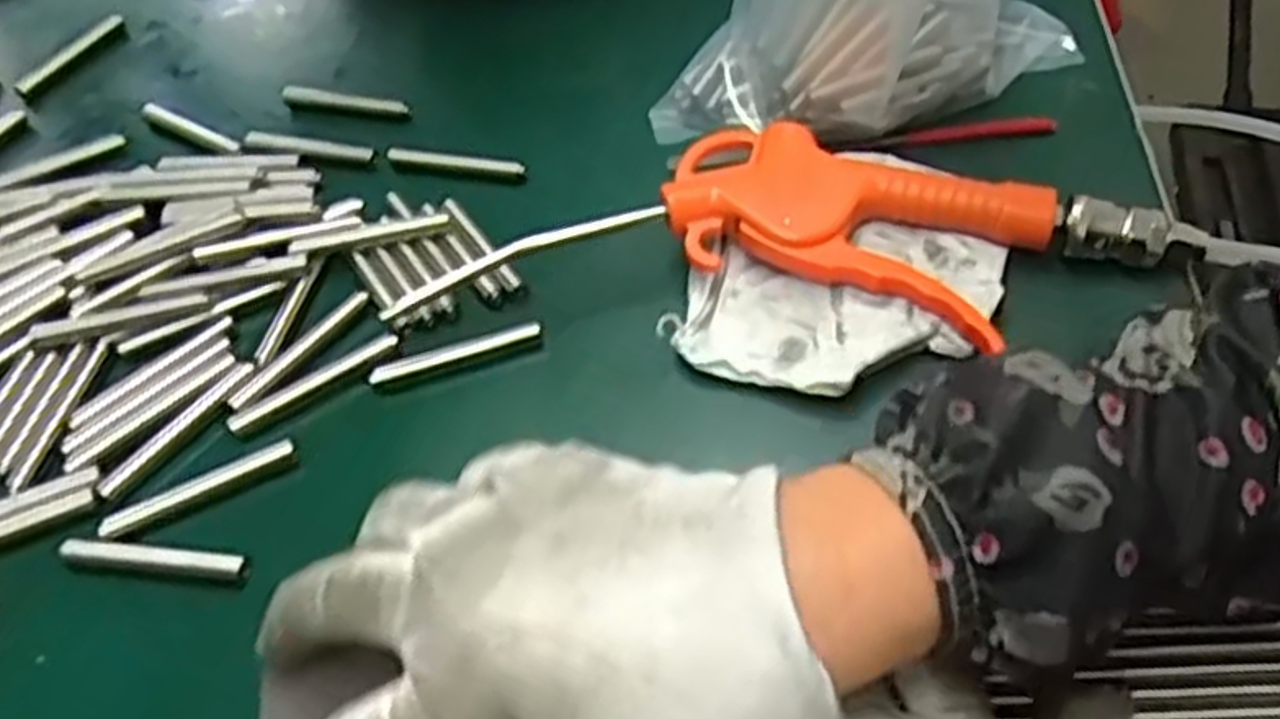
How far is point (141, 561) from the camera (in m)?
0.325
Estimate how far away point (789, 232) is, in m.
0.373
